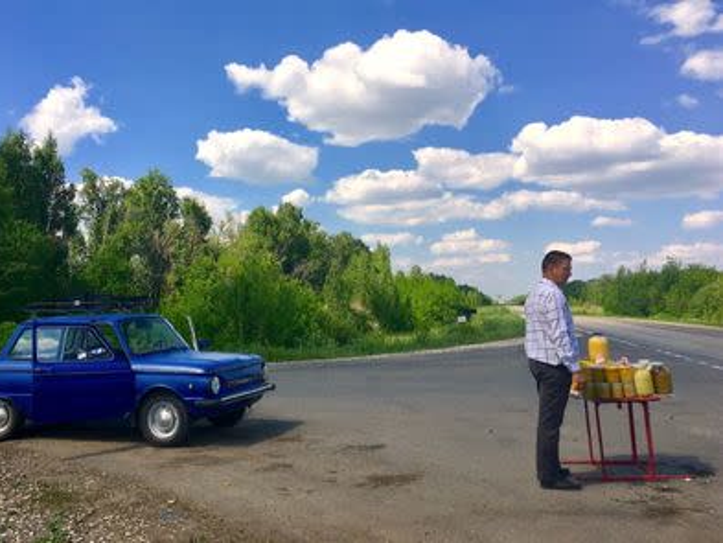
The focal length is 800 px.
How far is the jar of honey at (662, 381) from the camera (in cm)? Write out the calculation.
Edge pixels: (660, 363), (664, 395)
Actual size ≈ 30.4 cm
Apparent size = √((664 - 660)² + (395 - 363)²) = 32 px
Distance from the camera = focal length × actual size / apparent size = 800 × 30.4 / 32 = 760.0 cm
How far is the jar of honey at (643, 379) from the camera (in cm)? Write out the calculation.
Edge pixels: (641, 366), (646, 396)
Actual size ≈ 28.9 cm
Apparent size = √((646 - 641)² + (396 - 366)²) = 30 px
Distance from the camera = focal length × actual size / apparent size = 800 × 28.9 / 30 = 770.7 cm
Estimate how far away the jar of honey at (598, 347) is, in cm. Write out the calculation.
Edge pixels: (598, 334), (598, 363)
Actual size ≈ 29.8 cm
Apparent size = 363 - 334 = 29 px
Distance from the camera = focal length × actual size / apparent size = 800 × 29.8 / 29 = 822.1 cm
